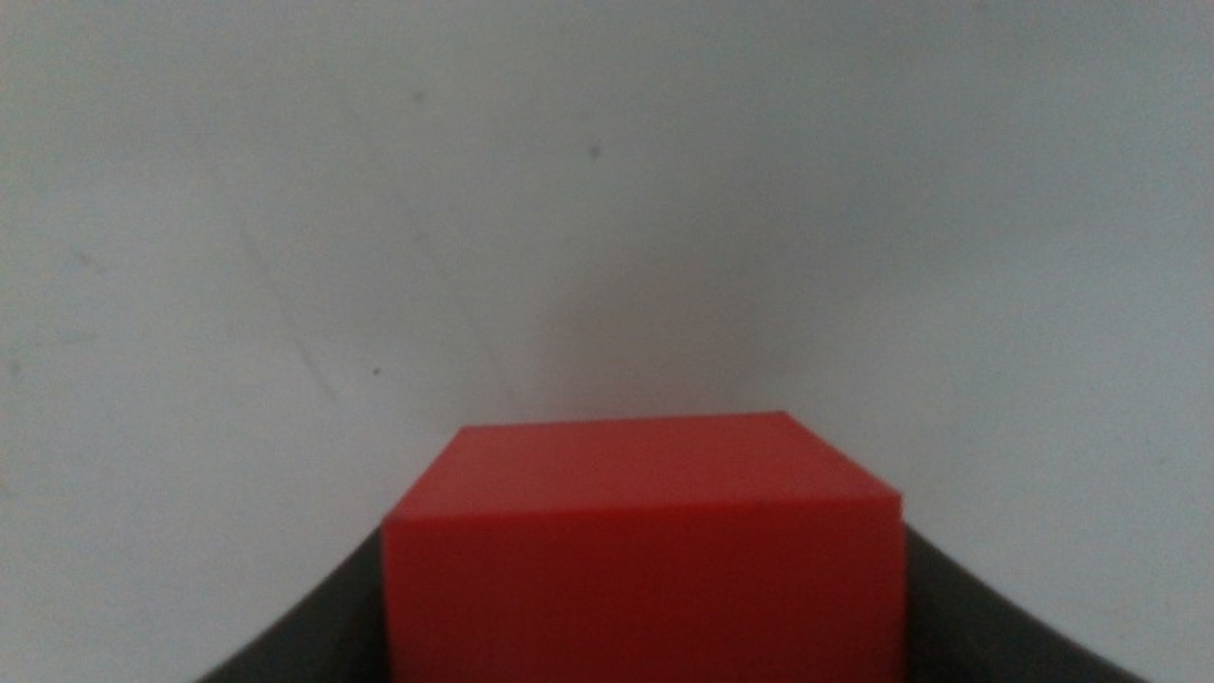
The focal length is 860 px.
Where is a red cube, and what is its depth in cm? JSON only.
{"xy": [642, 551], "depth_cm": 9.4}
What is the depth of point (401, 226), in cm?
13.6
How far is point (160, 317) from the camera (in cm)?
13.3
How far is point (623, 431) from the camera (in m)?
0.13
